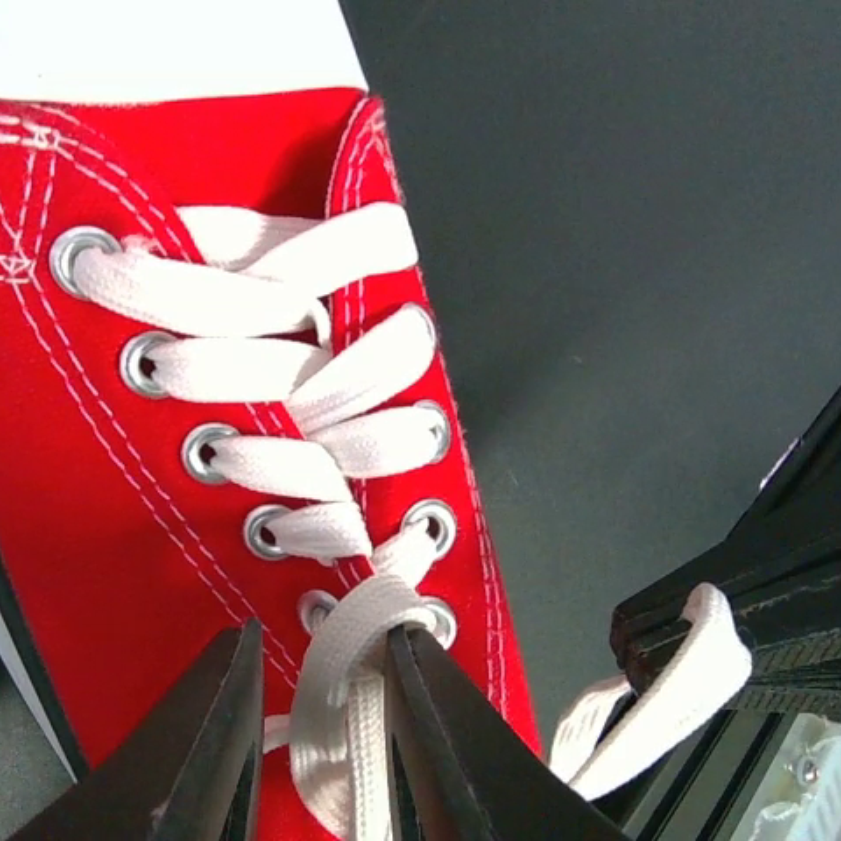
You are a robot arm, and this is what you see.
Quick sanity check: is the sneaker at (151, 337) closer than 4.7 inches to the end effector tips?
=> yep
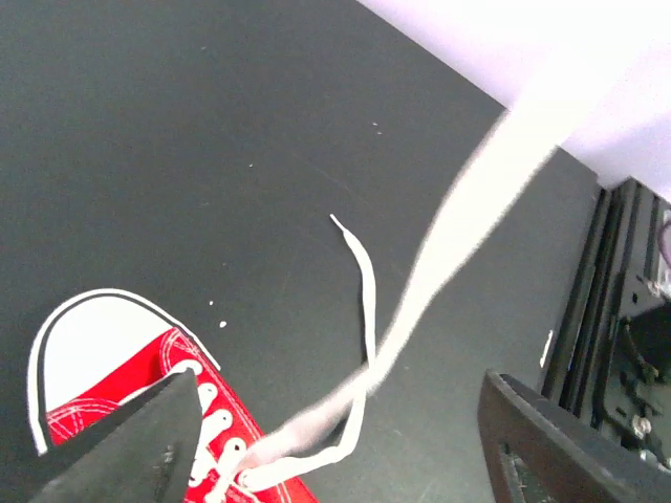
Quick sanity check: is the sneaker at (108, 345) closer than 14 inches to the end effector tips?
=> yep
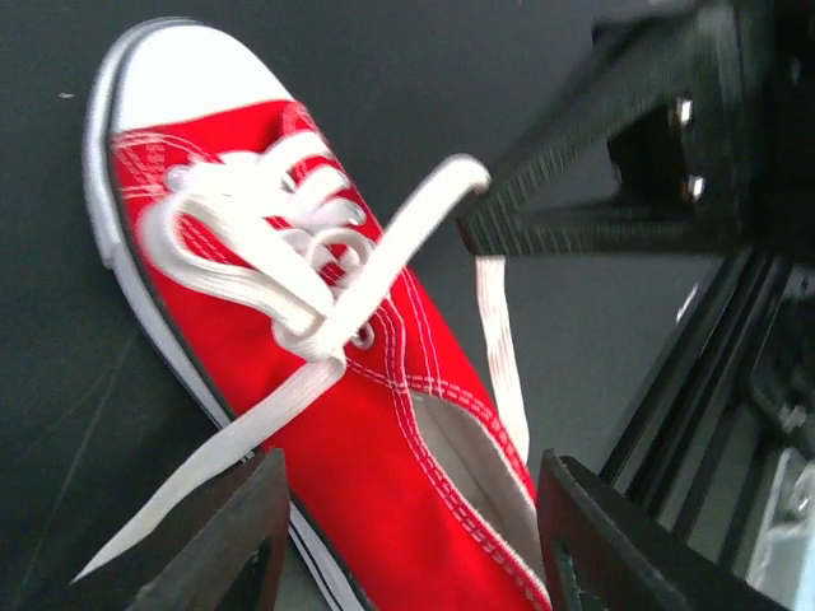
Quick sanity check: is the white toe cap closer than 3.5 inches to the end effector tips?
=> nope
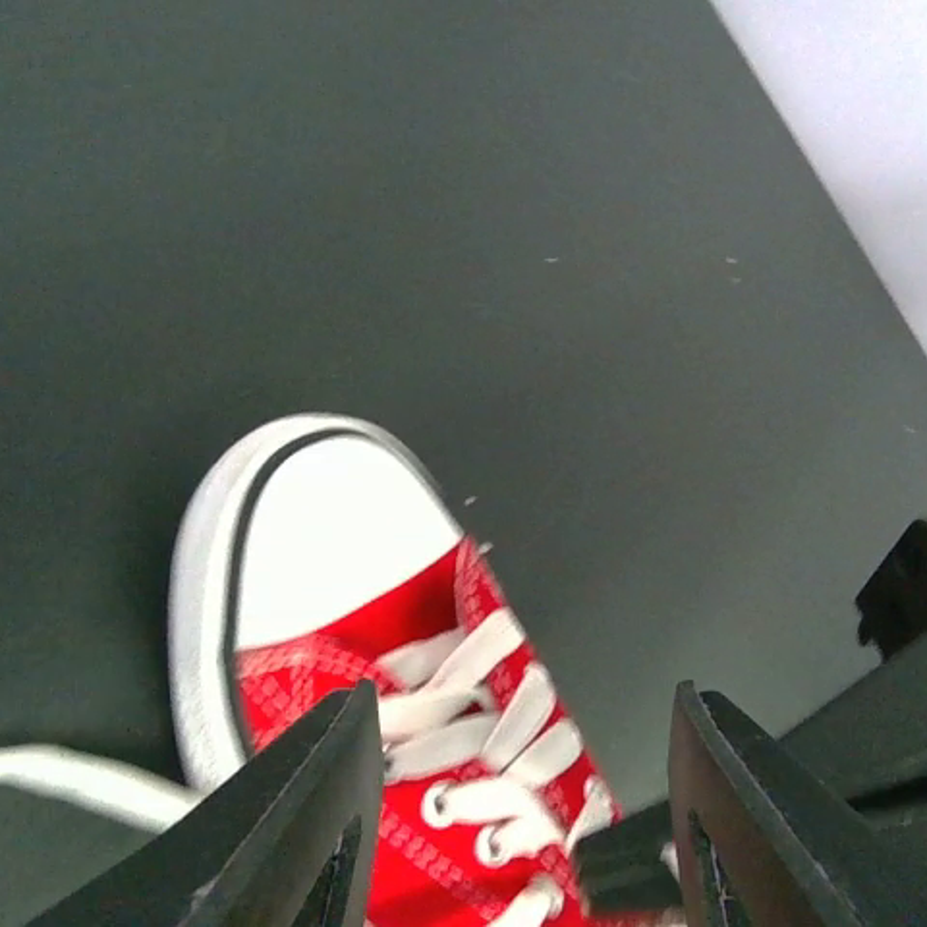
Quick sanity check: is the sneaker closer than 9 inches to the end effector tips?
=> yep
